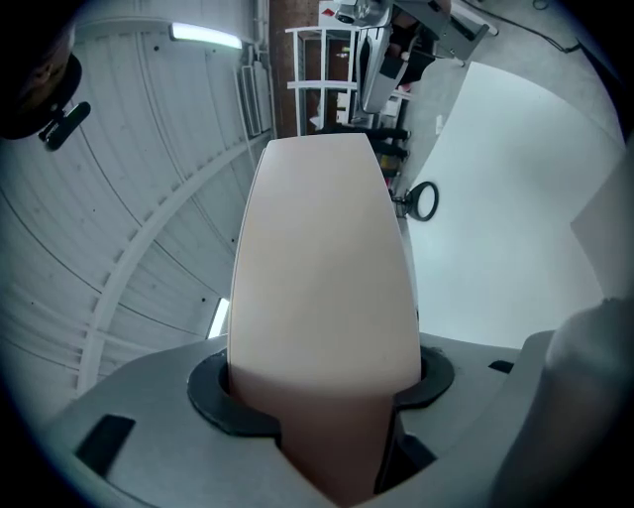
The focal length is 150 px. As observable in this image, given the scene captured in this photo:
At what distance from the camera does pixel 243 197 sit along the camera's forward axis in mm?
2833

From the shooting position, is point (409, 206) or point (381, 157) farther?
point (381, 157)

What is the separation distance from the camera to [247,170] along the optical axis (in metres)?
2.764

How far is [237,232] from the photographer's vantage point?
2.801 meters

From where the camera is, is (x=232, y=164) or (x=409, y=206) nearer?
(x=409, y=206)

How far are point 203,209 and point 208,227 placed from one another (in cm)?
29.5

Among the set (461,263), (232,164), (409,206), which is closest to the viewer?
(461,263)

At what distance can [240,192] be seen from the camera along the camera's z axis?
106.23 inches

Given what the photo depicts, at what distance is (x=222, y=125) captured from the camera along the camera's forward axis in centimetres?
173.5

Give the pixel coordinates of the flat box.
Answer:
(323, 257)

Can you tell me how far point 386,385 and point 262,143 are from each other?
4.104 metres

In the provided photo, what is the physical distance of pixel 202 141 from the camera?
1493mm

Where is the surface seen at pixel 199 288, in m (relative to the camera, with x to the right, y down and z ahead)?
(-1.861, 0.560, 1.880)

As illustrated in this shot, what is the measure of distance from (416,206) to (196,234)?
2512 mm

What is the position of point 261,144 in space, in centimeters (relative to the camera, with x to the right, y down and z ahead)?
(-139.9, -248.5, 288.8)

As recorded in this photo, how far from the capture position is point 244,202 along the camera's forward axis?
2905 mm

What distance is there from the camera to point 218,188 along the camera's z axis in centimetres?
207.0

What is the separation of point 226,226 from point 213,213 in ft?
1.341
